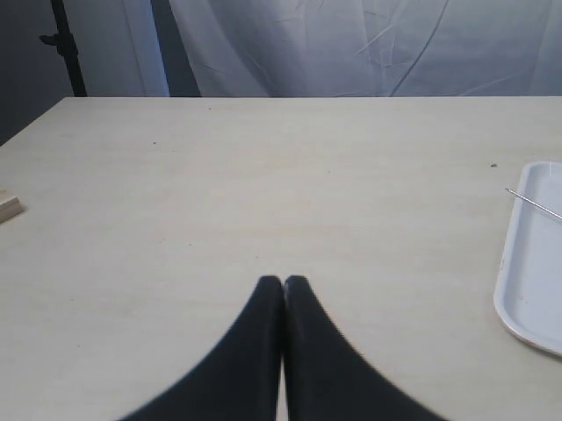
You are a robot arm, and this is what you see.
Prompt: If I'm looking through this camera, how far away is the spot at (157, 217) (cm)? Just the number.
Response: 43.3

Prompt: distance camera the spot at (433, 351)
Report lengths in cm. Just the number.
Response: 29.5

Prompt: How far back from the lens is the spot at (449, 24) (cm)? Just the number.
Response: 73.2

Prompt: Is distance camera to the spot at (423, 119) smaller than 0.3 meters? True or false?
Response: false

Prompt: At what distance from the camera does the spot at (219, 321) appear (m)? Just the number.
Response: 0.323

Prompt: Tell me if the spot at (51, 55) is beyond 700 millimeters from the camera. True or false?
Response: true

